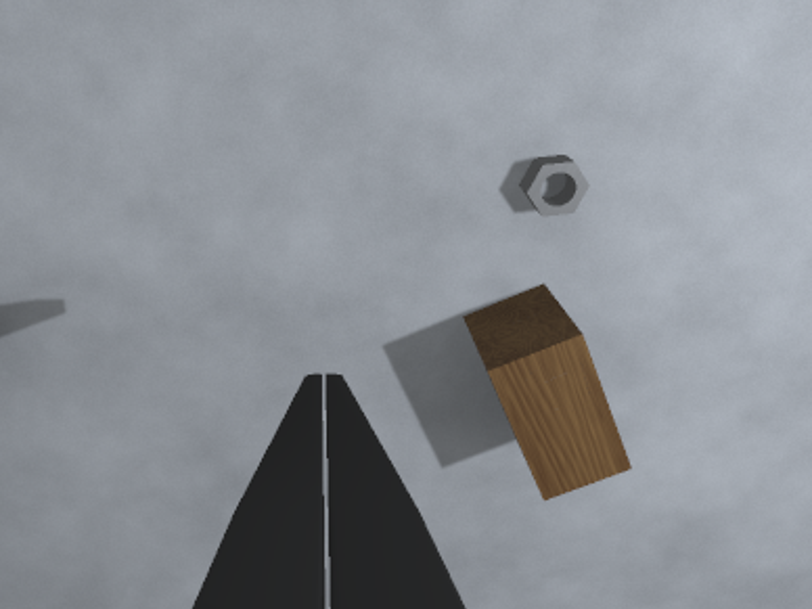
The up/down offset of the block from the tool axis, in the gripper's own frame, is 4 centimeters down.
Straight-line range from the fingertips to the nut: 13 centimeters.
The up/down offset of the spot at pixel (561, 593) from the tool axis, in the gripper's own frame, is 18 centimeters down.
